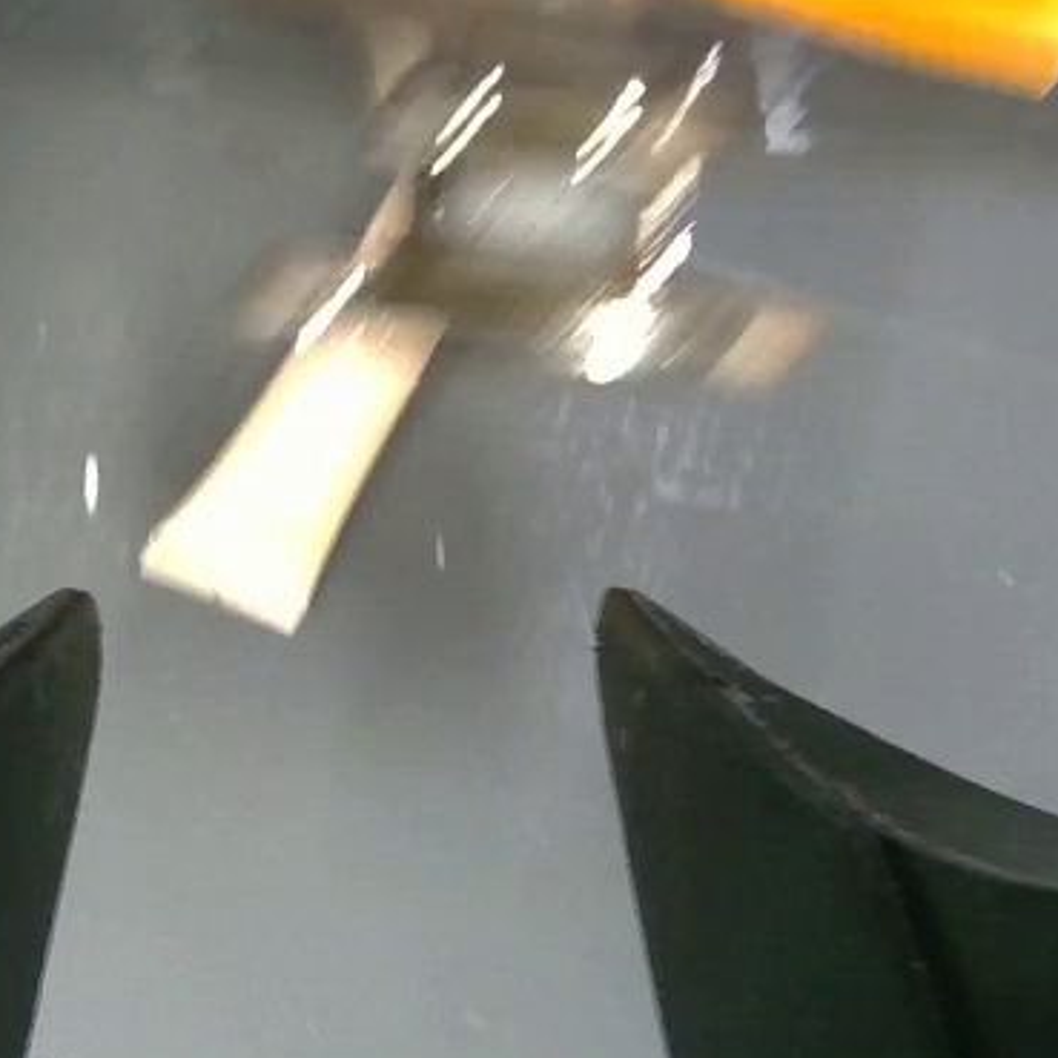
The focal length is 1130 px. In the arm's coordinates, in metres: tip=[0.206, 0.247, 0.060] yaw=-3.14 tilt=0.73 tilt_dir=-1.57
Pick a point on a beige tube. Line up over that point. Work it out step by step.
Beige tube: pixel (299, 465)
Where the gripper would land: (349, 534)
Error right in the image ≈ -0.009 m
Error up in the image ≈ 0.013 m
Image right, in the arm's axes = (cos(yaw), sin(yaw)) = (cos(-3.14), sin(-3.14)) = (-1.000, -0.002)
Image up, in the arm's axes = (-sin(yaw), cos(yaw)) = (0.002, -1.000)
Move = error right × image right + error up × image up = -0.009 × (-1.000, -0.002) + 0.013 × (0.002, -1.000) = (0.009, -0.013) m
Goal = tip + move = (0.206, 0.247) + (0.009, -0.013) = (0.215, 0.234) m
Length of the move = √(0.009² + (-0.013)²) = 0.016 m
Lined up already (within 0.02 m)? 0.016 < 0.02, so yes
